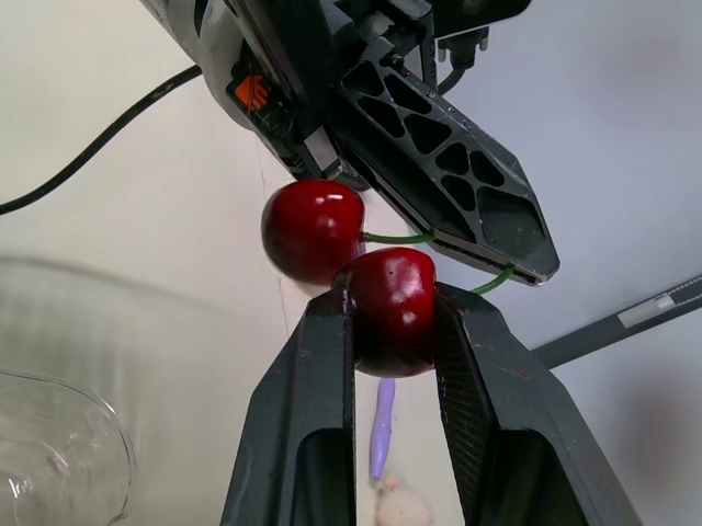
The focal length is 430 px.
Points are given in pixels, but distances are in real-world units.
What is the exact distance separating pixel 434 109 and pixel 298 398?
0.247 feet

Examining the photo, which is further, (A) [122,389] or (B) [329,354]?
(A) [122,389]

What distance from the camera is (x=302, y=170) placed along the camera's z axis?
13.4cm

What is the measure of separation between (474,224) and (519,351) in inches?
1.42

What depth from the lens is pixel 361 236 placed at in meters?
0.106

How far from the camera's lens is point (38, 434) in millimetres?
214

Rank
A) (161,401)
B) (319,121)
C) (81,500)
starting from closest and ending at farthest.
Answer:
1. (319,121)
2. (81,500)
3. (161,401)

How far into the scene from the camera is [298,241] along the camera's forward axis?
10.5 centimetres

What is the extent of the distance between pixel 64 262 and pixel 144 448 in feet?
0.412

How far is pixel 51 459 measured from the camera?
0.212 meters

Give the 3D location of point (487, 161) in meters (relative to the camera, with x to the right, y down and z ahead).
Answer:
(0.031, -0.024, 0.099)

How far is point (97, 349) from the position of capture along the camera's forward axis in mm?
259

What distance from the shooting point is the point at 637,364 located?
0.693m

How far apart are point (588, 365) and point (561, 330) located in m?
0.073

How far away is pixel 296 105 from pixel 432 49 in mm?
53

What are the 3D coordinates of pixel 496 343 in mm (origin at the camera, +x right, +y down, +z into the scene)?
(24, 13, 70)

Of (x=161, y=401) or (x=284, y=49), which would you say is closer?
(x=284, y=49)

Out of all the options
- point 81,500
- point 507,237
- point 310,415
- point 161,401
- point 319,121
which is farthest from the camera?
point 161,401

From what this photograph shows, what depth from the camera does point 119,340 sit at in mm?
272

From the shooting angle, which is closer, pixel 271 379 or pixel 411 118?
pixel 271 379

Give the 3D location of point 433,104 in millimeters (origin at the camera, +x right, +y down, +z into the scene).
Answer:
(20, -39, 104)

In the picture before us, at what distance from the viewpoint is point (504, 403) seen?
0.061m

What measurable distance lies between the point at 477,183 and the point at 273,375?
61 mm
